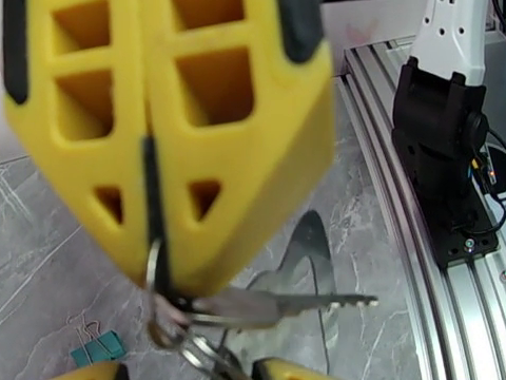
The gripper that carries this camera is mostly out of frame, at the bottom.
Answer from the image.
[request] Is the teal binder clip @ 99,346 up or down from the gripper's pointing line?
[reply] down
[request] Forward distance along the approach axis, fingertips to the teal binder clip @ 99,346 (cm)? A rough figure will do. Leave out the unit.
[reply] 22
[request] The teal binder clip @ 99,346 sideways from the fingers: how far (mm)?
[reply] left 96
